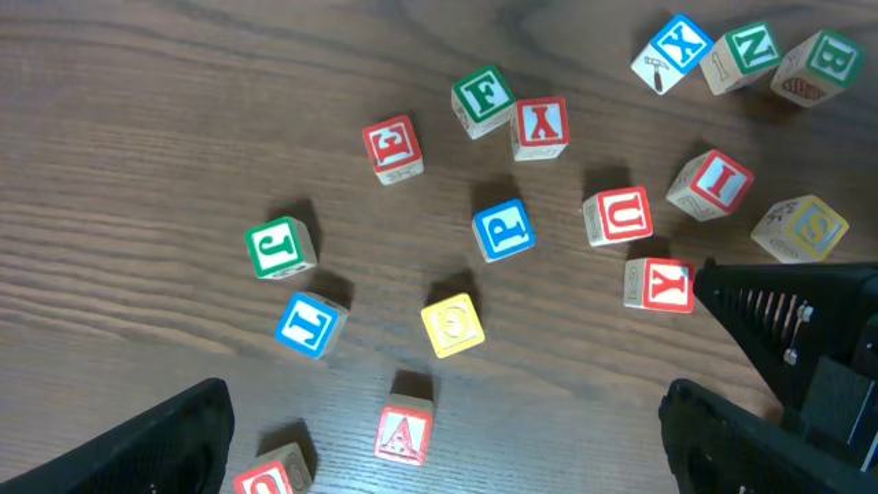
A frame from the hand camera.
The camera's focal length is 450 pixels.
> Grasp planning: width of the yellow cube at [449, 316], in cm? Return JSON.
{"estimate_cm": 3.0}
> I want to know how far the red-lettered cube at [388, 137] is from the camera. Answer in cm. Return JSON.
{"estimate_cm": 27.2}
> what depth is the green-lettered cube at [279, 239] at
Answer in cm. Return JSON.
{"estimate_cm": 26.6}
